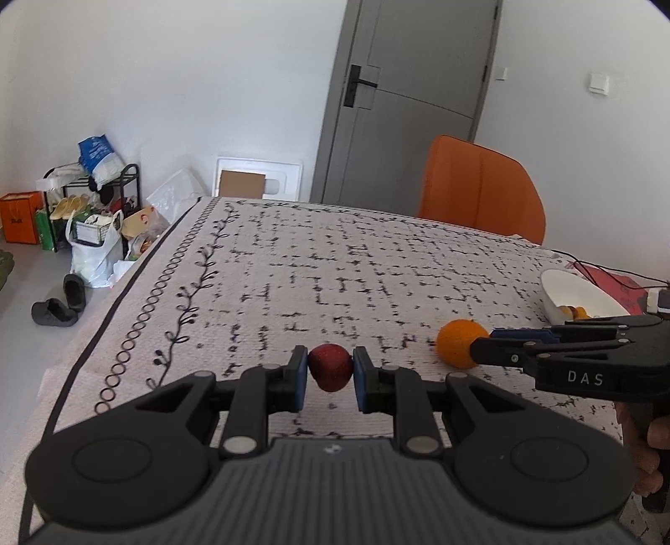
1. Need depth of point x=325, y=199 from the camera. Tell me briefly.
That's 167.6 cm.
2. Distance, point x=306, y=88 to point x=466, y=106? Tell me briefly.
About 89.4 cm.
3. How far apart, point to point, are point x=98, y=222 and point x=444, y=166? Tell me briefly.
It comes to 143.5 cm.
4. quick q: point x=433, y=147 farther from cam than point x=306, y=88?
no
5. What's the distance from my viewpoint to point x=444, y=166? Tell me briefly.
Looks like 70.0 cm.
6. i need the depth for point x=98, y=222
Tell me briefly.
It's roughly 113.7 cm from the lens.
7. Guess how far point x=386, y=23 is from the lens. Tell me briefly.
118.0 cm, roughly.
